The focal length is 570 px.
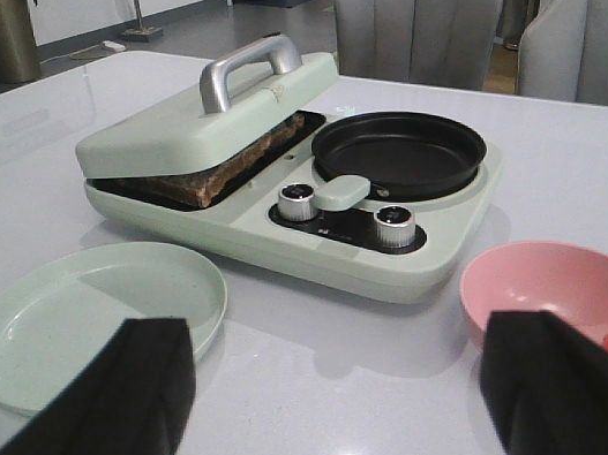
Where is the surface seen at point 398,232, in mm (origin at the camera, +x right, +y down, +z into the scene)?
(70, 3, 416)

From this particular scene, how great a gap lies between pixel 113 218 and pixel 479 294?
338 millimetres

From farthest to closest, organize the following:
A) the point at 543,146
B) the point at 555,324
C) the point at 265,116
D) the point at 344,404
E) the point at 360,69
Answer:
the point at 360,69
the point at 543,146
the point at 265,116
the point at 344,404
the point at 555,324

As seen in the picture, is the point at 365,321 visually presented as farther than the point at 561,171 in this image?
No

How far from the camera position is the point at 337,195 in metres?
0.41

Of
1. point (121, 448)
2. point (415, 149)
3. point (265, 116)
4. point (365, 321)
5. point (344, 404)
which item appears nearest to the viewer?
point (121, 448)

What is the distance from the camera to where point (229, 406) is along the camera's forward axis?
382 millimetres

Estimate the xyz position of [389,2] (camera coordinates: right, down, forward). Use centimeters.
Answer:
(26.0, -68.6, 170.2)

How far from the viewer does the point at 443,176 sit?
1.709ft

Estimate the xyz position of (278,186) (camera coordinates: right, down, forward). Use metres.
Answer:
(-0.023, -0.038, 0.513)

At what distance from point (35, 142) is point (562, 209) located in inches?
26.18

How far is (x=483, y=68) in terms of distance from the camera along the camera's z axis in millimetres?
1630

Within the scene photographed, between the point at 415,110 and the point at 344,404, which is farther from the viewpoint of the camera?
the point at 415,110

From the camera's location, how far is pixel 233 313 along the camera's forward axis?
460mm

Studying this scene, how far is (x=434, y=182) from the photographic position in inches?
18.67

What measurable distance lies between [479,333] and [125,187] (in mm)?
337

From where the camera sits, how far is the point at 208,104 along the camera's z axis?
1.551ft

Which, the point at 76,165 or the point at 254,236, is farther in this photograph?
the point at 76,165

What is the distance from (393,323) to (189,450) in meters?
0.17

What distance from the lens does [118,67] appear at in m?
1.06

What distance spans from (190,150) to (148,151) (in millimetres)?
44

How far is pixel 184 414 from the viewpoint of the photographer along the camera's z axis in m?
0.10

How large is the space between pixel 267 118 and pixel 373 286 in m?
0.18
